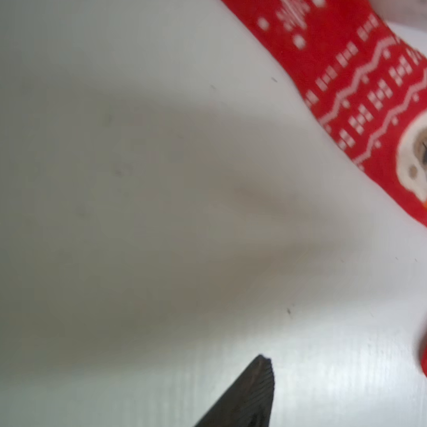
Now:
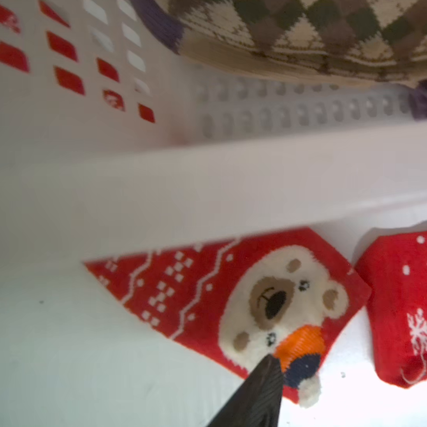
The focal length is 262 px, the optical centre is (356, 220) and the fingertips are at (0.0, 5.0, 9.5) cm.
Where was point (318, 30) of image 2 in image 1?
out of view
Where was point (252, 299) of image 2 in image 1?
[416, 143]
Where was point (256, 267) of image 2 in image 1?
out of view
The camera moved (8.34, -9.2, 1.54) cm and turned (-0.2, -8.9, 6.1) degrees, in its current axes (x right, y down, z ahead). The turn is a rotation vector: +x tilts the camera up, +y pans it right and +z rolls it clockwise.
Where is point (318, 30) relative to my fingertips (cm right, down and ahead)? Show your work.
Same point in image 1: out of view, so can't triangulate
Depth ~ 11.2 cm
Right of the camera ~ -1.6 cm
Down from the camera ~ -7.6 cm
Offset = (right, down, depth) - fingertips = (-1.6, -7.6, 11.2) - (0.0, 5.0, 9.5) = (-1.6, -12.6, 1.7) cm
Between the fingers? no
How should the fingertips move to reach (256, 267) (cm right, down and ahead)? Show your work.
Same point in image 1: out of view, so can't triangulate
Depth ~ 12.7 cm
Right of the camera ~ -4.9 cm
Down from the camera ~ 2.1 cm
Offset = (right, down, depth) - fingertips = (-4.9, 2.1, 12.7) - (0.0, 5.0, 9.5) = (-4.9, -2.9, 3.2) cm
Between the fingers? no
